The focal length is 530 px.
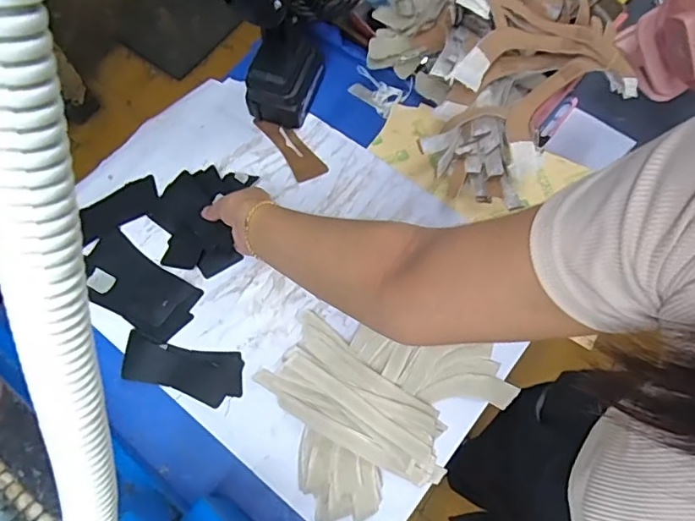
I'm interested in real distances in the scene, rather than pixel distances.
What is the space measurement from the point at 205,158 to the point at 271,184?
0.099 m

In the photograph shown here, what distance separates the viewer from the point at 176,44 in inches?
70.23

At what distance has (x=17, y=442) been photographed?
492mm

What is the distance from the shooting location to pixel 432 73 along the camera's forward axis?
59.4cm

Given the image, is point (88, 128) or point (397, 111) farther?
point (88, 128)

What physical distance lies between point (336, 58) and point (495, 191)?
0.323m

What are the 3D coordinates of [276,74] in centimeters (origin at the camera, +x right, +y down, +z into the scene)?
(-8.5, -22.2, 63.6)

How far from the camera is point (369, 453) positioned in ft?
1.849

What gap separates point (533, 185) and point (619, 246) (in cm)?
46.5

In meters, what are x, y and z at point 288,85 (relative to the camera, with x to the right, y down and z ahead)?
(-0.072, -0.215, 0.652)

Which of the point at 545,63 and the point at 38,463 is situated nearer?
the point at 38,463

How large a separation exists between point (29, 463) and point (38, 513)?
4.5cm

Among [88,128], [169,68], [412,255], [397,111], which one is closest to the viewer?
[412,255]

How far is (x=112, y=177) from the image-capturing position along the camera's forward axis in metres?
0.701

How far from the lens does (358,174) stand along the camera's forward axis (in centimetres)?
68.8

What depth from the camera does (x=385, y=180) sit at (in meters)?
0.681

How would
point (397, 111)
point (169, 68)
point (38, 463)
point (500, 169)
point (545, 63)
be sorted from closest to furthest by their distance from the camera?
point (38, 463) < point (500, 169) < point (545, 63) < point (397, 111) < point (169, 68)

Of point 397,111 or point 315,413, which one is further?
point 397,111

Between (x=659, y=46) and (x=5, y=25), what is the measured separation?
0.842 meters

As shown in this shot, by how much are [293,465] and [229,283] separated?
0.225m

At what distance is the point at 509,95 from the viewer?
0.651 m

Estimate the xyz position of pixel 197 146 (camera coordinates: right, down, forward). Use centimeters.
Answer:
(-20.0, -15.2, 71.1)

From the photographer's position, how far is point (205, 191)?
2.186 ft
